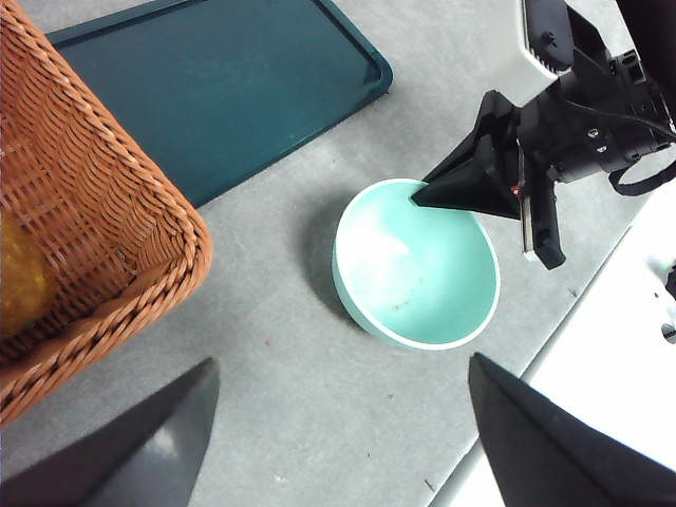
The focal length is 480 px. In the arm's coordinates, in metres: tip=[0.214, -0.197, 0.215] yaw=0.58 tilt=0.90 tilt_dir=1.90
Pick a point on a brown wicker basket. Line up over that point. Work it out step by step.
Brown wicker basket: at (123, 240)
Going straight down, the gripper lands at: (251, 456)
Error right in the picture ≈ -0.091 m
Error up in the picture ≈ 0.116 m
Picture right, in the arm's axes = (cos(yaw), sin(yaw)) = (cos(0.58), sin(0.58)) = (0.836, 0.548)
Picture up, in the arm's axes = (-sin(yaw), cos(yaw)) = (-0.548, 0.836)
Move = error right × picture right + error up × picture up = -0.091 × (0.836, 0.548) + 0.116 × (-0.548, 0.836) = (-0.140, 0.047) m
Target = tip + move = (0.214, -0.197) + (-0.140, 0.047) = (0.074, -0.150) m
Length of the move = √((-0.140)² + 0.047²) = 0.148 m
Already lined up (within 0.02 m)? 0.148 ≥ 0.02, so no
